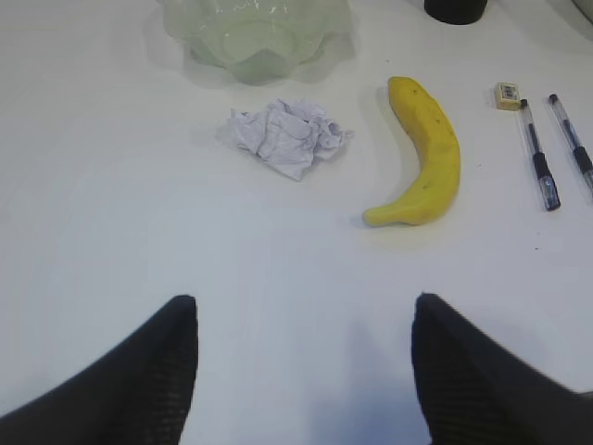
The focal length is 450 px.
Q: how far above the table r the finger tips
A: roughly 222 millimeters
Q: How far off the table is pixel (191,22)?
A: roughly 26 millimeters
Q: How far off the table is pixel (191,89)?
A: roughly 0 millimeters
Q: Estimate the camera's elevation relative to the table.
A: roughly 338 millimeters
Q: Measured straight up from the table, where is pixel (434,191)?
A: roughly 35 millimeters
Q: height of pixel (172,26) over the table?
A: roughly 32 millimeters
